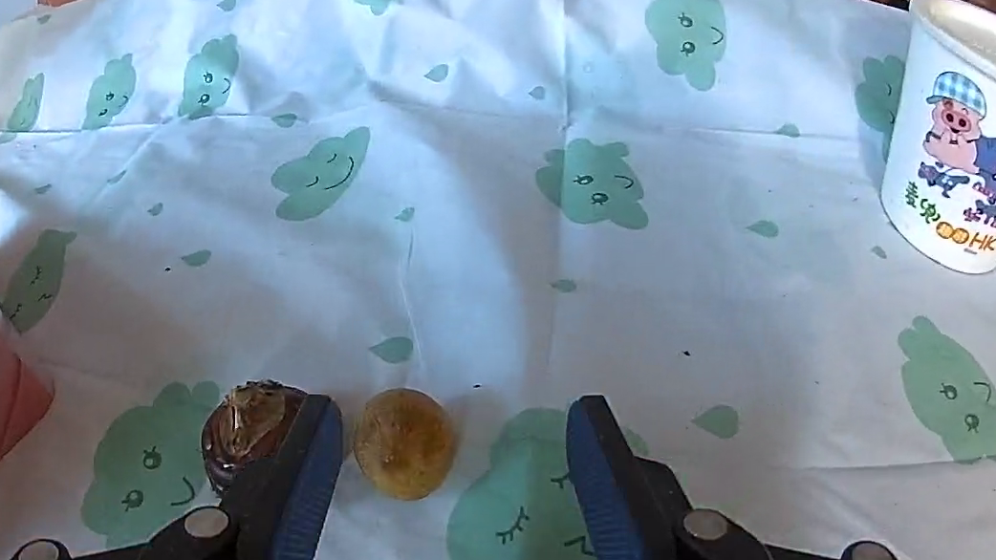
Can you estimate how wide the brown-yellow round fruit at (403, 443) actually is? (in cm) 2.5 cm wide.
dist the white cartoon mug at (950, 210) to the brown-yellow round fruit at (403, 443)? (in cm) It's about 22.7 cm.
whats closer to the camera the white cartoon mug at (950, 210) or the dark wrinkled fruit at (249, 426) Pretty sure it's the dark wrinkled fruit.
